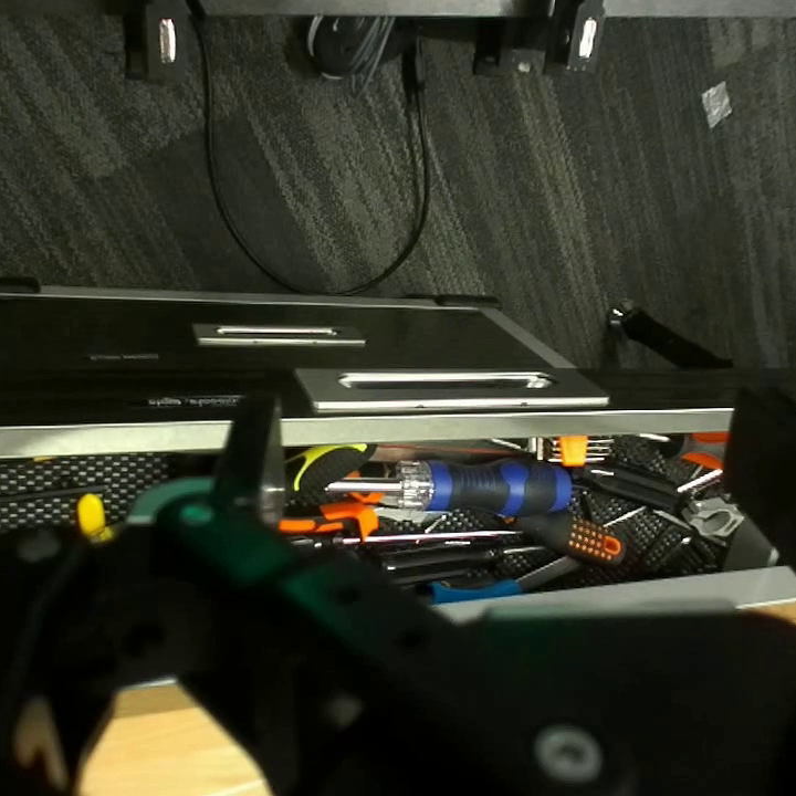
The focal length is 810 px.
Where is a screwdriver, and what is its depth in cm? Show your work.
Pixel: (513, 488)
Edges: (326, 487), (571, 487)
Apparent size = 571 − 326 = 245 px
Actual size ≈ 24.1 cm
Distance from the camera = focal length × actual size ÷ apparent size = 810 × 24.1 ÷ 245 = 79.7 cm
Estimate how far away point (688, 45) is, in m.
1.699
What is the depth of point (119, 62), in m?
1.325
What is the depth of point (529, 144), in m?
1.653
